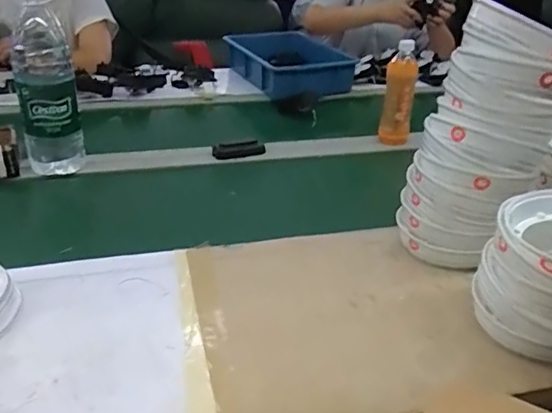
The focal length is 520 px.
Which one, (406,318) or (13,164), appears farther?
(13,164)

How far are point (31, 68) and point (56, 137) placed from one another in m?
0.12

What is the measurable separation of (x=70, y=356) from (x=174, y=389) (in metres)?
0.14

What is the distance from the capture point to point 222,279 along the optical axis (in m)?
0.71

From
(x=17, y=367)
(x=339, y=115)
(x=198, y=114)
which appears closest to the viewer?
(x=17, y=367)

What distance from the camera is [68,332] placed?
62.9cm

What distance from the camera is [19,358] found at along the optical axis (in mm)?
587

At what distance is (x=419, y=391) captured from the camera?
1.851ft

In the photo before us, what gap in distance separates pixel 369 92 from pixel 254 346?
106.0cm

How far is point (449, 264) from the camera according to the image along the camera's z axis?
752mm

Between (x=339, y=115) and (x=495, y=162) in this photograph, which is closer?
(x=495, y=162)

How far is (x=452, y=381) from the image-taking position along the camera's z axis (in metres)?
0.58

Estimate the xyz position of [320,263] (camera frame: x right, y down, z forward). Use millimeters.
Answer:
(62, 80, 731)

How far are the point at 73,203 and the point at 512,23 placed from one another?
80.0 cm

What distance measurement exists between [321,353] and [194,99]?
3.038 feet

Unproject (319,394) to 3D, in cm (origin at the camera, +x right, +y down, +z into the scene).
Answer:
(4.6, 20.2, 56.1)

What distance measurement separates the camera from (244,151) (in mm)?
1074

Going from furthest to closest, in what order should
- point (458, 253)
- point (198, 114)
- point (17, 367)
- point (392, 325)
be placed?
point (198, 114) → point (458, 253) → point (392, 325) → point (17, 367)

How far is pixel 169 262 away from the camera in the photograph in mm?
741

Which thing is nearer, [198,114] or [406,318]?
[406,318]

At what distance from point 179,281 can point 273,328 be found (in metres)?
0.15

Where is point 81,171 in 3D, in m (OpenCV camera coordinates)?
(-0.378, -0.068, 0.996)

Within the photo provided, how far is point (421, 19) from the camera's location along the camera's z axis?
5.127 feet
